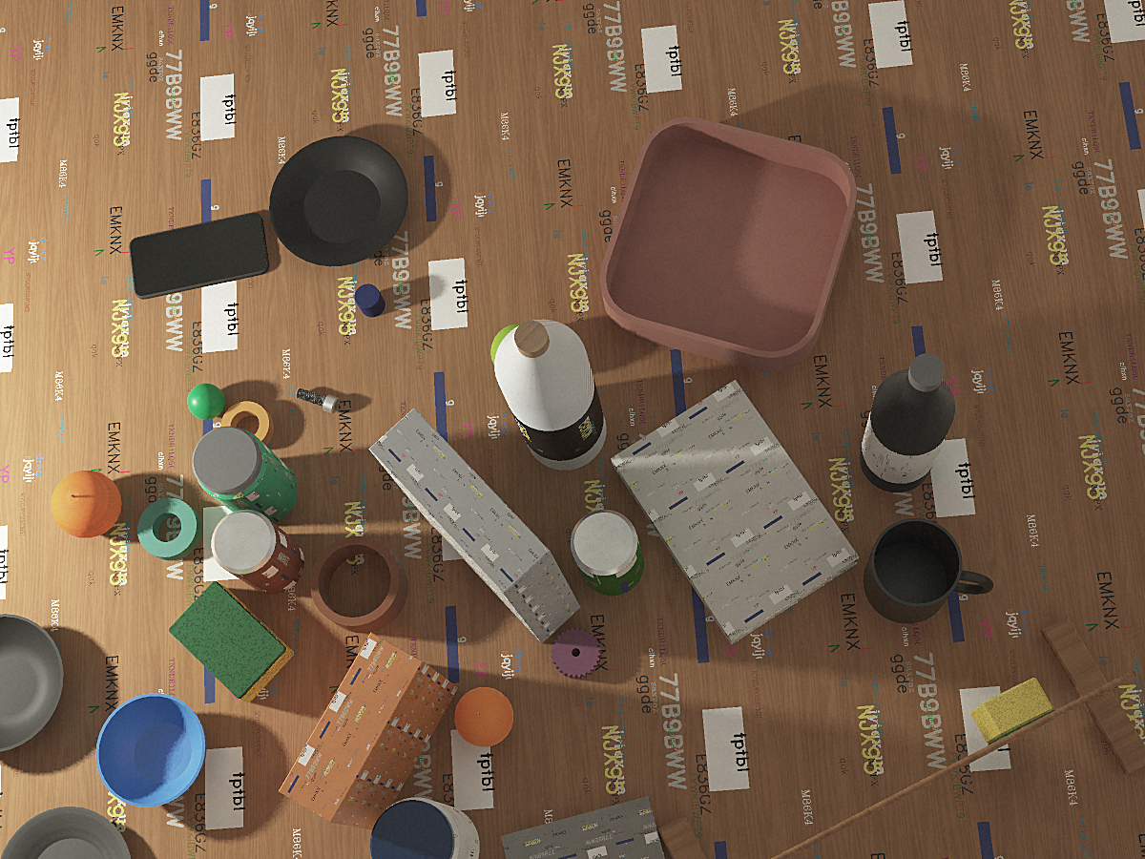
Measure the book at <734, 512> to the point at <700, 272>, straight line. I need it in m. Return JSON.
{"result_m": 0.28}
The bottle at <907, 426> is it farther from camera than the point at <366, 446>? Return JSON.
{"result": false}
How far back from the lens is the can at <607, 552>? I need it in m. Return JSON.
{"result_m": 1.61}
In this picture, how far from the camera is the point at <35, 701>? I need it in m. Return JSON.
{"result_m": 1.75}
